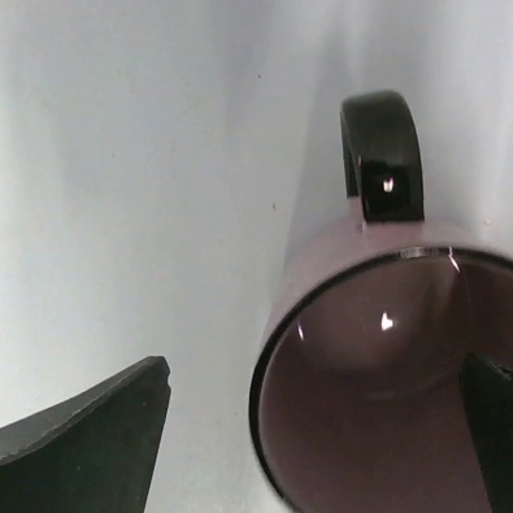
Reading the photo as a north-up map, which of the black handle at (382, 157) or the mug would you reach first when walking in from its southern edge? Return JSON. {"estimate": "the mug"}
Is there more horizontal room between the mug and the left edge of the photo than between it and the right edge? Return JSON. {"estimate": "yes"}
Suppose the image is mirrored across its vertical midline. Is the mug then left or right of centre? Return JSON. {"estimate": "left"}
